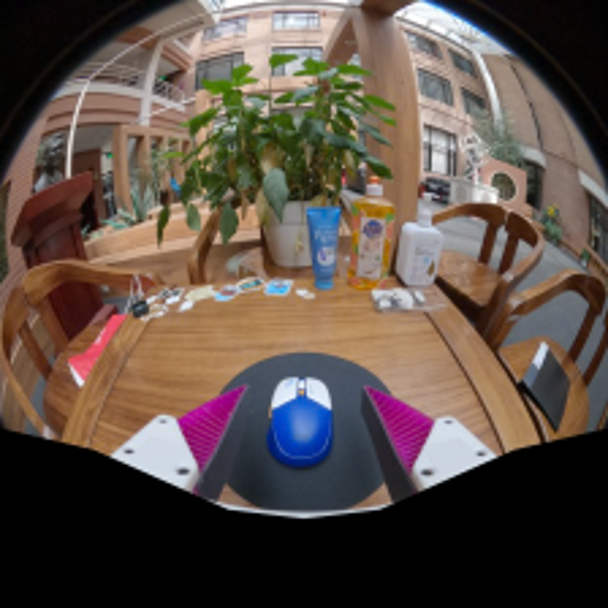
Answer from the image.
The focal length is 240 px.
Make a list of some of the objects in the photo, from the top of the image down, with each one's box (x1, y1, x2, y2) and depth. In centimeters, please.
orange soap bottle: [347, 176, 394, 290]; 38.8 cm
wooden chair: [434, 204, 546, 337]; 76.1 cm
blue tube: [307, 206, 339, 290]; 40.4 cm
clear plastic packet: [225, 247, 269, 282]; 109.1 cm
small sticker: [236, 277, 263, 293]; 49.8 cm
small sticker: [266, 280, 293, 296]; 48.2 cm
clear plastic packet: [372, 285, 448, 312]; 42.0 cm
small sticker: [214, 285, 239, 301]; 47.2 cm
small sticker: [185, 285, 214, 301]; 47.7 cm
black round mouse pad: [223, 353, 388, 510]; 18.0 cm
blue computer mouse: [266, 377, 331, 467]; 18.4 cm

